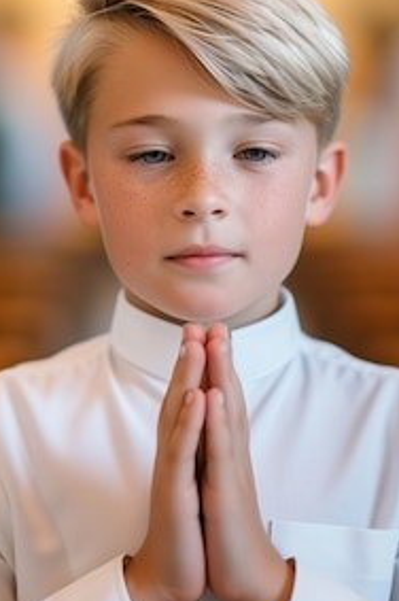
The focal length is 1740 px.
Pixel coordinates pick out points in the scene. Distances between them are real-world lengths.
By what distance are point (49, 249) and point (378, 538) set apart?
5.69m

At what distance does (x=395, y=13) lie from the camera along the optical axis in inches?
444

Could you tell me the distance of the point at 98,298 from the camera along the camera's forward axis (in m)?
6.45

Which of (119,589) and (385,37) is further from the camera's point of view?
(385,37)

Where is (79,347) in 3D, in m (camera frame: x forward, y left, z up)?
(1.44, 0.10, -0.04)

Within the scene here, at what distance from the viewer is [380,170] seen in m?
9.90

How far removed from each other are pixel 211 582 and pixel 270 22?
408mm

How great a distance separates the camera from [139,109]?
1284mm

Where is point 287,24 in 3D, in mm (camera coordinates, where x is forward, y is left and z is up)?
(1286, -66, 206)

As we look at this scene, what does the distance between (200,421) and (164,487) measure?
51 mm

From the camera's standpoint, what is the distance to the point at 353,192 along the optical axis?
10.3 m

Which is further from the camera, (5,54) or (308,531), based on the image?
(5,54)

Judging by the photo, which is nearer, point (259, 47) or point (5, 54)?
point (259, 47)

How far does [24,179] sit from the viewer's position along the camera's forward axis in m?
9.77

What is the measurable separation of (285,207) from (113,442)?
9.0 inches

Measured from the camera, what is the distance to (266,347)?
1.35m

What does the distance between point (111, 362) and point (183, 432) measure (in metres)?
0.22

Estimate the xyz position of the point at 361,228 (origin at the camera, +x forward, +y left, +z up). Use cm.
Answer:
(1007, -94, 42)

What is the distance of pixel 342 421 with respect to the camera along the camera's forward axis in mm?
1352

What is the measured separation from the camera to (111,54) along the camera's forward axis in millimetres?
1304

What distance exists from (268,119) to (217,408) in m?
0.24
